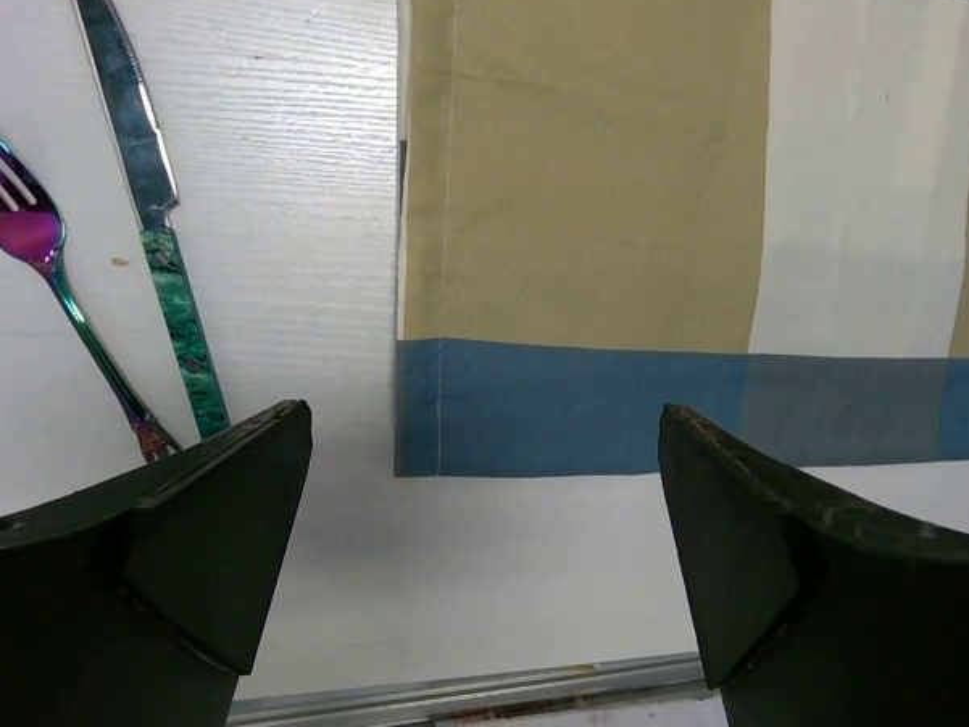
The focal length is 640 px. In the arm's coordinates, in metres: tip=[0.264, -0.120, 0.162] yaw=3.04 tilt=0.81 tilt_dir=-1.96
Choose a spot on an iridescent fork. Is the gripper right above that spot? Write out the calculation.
Iridescent fork: at (49, 260)
Spot straight below the gripper: (404, 346)
Offset right in the picture ≈ -0.142 m
Offset up in the picture ≈ 0.039 m
Picture right, in the arm's axes = (cos(yaw), sin(yaw)) = (cos(3.04), sin(3.04)) = (-0.995, 0.101)
Picture up, in the arm's axes = (-sin(yaw), cos(yaw)) = (-0.101, -0.995)
Move = offset right × picture right + offset up × picture up = -0.142 × (-0.995, 0.101) + 0.039 × (-0.101, -0.995) = (0.137, -0.053) m
Target = tip + move = (0.264, -0.120) + (0.137, -0.053) = (0.401, -0.173) m
Distance to move = √(0.137² + (-0.053)²) = 0.147 m
Lined up (within 0.02 m)? 0.147 ≥ 0.02, so no
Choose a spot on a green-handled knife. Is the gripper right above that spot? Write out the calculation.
Green-handled knife: at (153, 195)
Spot straight below the gripper: (404, 346)
Offset right in the picture ≈ -0.101 m
Offset up in the picture ≈ 0.065 m
Picture right, in the arm's axes = (cos(yaw), sin(yaw)) = (cos(3.04), sin(3.04)) = (-0.995, 0.101)
Picture up, in the arm's axes = (-sin(yaw), cos(yaw)) = (-0.101, -0.995)
Move = offset right × picture right + offset up × picture up = -0.101 × (-0.995, 0.101) + 0.065 × (-0.101, -0.995) = (0.094, -0.075) m
Target = tip + move = (0.264, -0.120) + (0.094, -0.075) = (0.358, -0.195) m
Distance to move = √(0.094² + (-0.075)²) = 0.120 m
Lined up (within 0.02 m)? 0.120 ≥ 0.02, so no
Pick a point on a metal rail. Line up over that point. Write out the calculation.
Metal rail: at (484, 692)
Spot straight below the gripper: (404, 346)
Offset right in the picture ≈ 0.038 m
Offset up in the picture ≈ -0.187 m
Picture right, in the arm's axes = (cos(yaw), sin(yaw)) = (cos(3.04), sin(3.04)) = (-0.995, 0.101)
Picture up, in the arm's axes = (-sin(yaw), cos(yaw)) = (-0.101, -0.995)
Move = offset right × picture right + offset up × picture up = 0.038 × (-0.995, 0.101) + (-0.187) × (-0.101, -0.995) = (-0.019, 0.190) m
Target = tip + move = (0.264, -0.120) + (-0.019, 0.190) = (0.245, 0.070) m
Distance to move = √((-0.019)² + 0.190²) = 0.191 m
Already lined up (within 0.02 m)? 0.191 ≥ 0.02, so no
